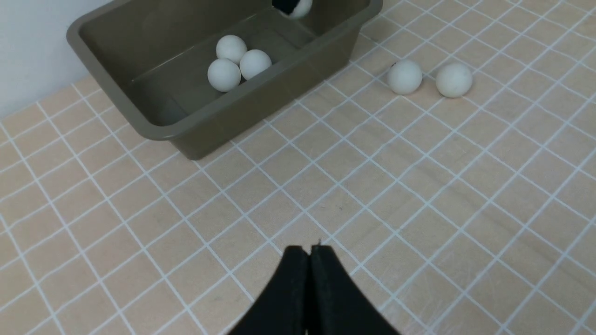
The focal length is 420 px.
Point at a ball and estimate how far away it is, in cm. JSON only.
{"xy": [404, 75], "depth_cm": 48.2}
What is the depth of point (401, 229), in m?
0.409
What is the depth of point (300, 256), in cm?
10.5
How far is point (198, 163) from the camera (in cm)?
46.9
